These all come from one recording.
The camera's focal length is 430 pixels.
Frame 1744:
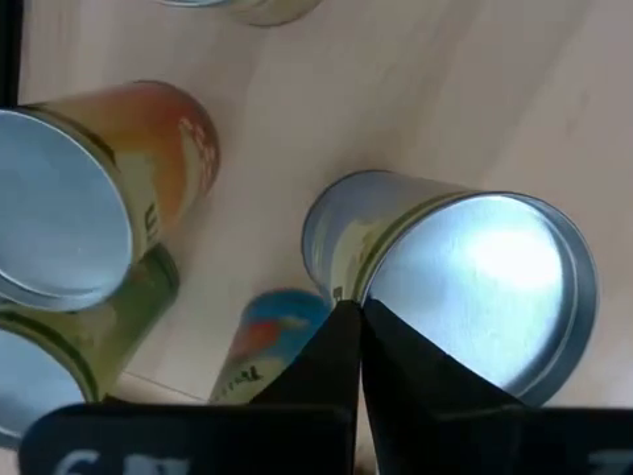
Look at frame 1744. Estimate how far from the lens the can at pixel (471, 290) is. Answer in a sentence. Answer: From the lens, the can at pixel (471, 290) is about 13.0 cm away.
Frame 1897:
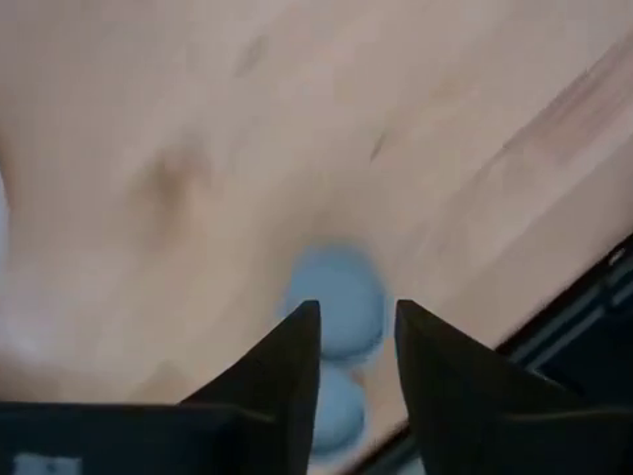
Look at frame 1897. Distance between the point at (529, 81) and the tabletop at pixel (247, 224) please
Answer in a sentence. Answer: In the real scene, the point at (529, 81) and the tabletop at pixel (247, 224) are separated by 18.4 cm, point to point.
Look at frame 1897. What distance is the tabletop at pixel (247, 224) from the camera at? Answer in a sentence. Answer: The camera sees the tabletop at pixel (247, 224) at a depth of 25.8 cm.
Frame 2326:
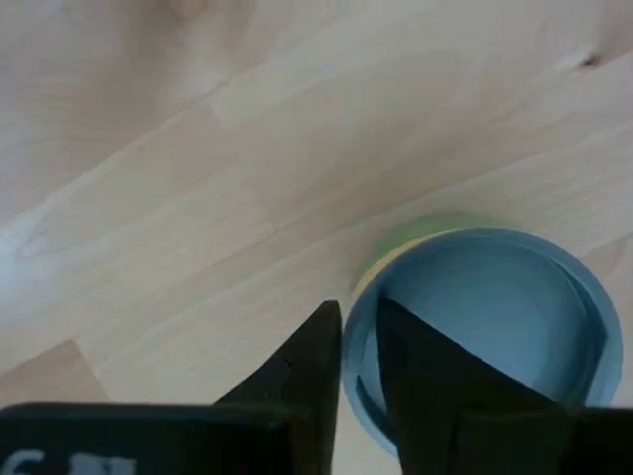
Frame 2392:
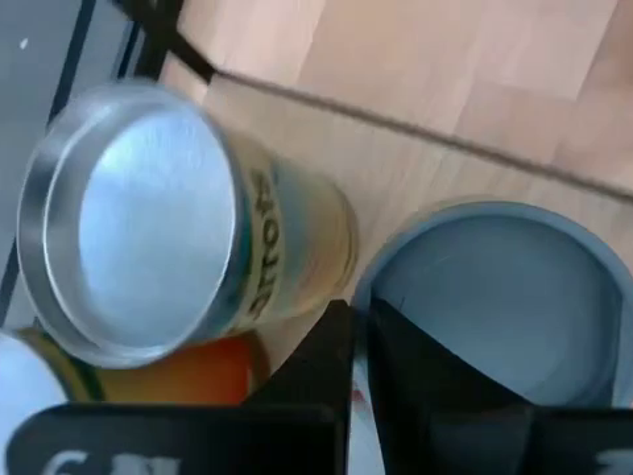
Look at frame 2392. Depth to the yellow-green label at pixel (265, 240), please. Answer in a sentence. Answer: The distance between the lens and the yellow-green label at pixel (265, 240) is 10.8 cm.
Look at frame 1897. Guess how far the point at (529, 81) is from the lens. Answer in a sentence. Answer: Relative to the camera, the point at (529, 81) sits at a depth of 24.5 cm.
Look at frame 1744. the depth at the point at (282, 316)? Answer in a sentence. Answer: Relative to the camera, the point at (282, 316) sits at a depth of 22.9 cm.
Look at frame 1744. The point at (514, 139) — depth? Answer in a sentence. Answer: The camera sees the point at (514, 139) at a depth of 24.6 cm.
